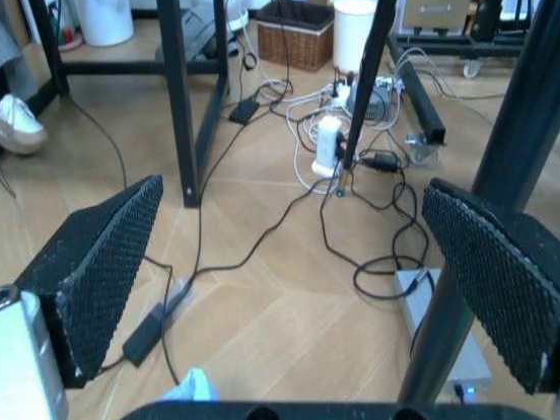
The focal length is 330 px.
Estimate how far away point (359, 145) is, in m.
1.422
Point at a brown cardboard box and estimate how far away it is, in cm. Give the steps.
Position in the image: (438, 0)
Edge pixels: (406, 1), (468, 4)
Apparent span = sqrt((468 - 406)^2 + (4 - 1)^2) = 62 px
True span ≈ 35.4 cm
Distance = focal length * true span / apparent span = 330 * 35.4 / 62 = 188.4 cm
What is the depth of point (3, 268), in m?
1.006
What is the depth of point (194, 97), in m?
1.725
